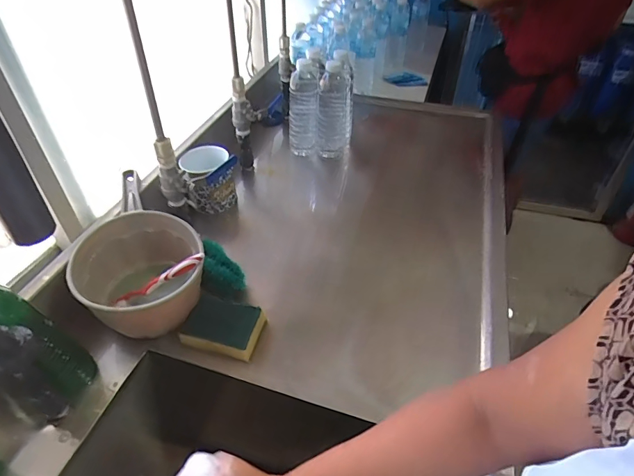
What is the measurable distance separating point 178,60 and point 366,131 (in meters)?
0.504

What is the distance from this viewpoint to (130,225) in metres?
0.603

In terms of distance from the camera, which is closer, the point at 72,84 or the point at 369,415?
the point at 369,415

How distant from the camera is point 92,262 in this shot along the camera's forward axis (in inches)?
23.36

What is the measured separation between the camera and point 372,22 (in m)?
1.362

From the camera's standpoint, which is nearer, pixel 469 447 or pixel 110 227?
pixel 469 447

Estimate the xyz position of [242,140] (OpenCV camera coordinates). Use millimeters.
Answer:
(-154, -200, 841)

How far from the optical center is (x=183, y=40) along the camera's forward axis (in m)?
0.811

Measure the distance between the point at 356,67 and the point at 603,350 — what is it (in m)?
1.188

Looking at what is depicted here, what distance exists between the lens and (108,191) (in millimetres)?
690

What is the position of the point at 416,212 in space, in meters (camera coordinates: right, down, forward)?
(0.251, -0.064, 1.032)

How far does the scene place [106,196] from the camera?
696 mm

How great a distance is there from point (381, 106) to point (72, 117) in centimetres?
83.1

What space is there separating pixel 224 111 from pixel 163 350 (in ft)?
1.587

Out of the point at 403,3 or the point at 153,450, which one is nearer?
the point at 153,450

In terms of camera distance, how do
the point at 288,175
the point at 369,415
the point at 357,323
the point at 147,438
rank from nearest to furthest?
the point at 369,415 < the point at 357,323 < the point at 147,438 < the point at 288,175

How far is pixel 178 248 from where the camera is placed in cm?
63.3

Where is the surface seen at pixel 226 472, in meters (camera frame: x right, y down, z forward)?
(-0.083, 0.215, 0.376)

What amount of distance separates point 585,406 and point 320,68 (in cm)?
77.7

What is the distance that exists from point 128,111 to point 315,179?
1.419ft

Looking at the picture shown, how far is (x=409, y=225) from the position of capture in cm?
105.7

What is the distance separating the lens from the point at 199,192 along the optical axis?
73.9 cm

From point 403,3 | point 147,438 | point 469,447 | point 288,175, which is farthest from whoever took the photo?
point 403,3
